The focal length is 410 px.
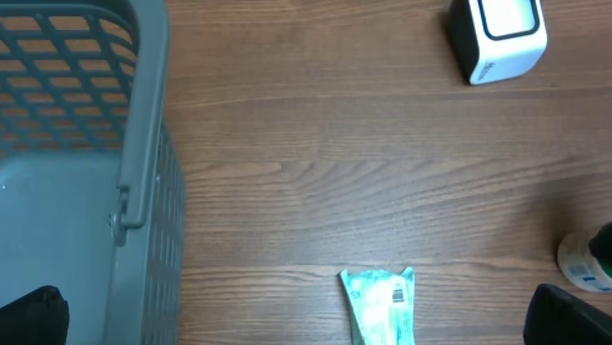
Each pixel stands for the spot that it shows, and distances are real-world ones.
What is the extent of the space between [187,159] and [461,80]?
0.37 meters

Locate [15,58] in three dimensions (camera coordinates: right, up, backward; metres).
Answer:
(-0.222, 0.087, -0.294)

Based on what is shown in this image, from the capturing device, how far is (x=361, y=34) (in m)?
0.56

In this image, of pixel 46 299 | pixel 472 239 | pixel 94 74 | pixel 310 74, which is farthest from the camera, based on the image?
pixel 310 74

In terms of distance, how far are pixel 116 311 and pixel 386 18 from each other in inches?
20.59

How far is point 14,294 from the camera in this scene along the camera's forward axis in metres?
0.42

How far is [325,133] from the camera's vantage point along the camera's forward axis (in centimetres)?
51.1

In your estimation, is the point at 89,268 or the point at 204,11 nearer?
the point at 89,268

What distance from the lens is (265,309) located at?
440mm

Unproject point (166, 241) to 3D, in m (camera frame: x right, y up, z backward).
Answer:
(-0.119, -0.059, -0.340)

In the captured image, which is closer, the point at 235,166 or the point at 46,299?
the point at 46,299

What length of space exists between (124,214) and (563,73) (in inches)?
23.26

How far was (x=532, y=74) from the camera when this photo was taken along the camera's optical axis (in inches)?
21.87

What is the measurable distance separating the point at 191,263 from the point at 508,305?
35.4 centimetres

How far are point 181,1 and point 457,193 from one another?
453 mm

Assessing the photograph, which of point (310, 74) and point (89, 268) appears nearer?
point (89, 268)

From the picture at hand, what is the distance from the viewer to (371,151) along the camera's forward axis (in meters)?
0.51

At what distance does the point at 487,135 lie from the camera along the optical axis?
1.716ft

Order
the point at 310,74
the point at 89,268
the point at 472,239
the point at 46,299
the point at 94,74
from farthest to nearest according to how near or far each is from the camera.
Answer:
1. the point at 310,74
2. the point at 472,239
3. the point at 89,268
4. the point at 94,74
5. the point at 46,299

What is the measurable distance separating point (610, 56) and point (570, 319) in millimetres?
636

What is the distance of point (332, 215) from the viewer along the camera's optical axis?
478 millimetres

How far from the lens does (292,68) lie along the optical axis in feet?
1.77

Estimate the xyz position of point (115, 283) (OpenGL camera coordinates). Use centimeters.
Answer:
(-8.7, -5.1, -18.2)
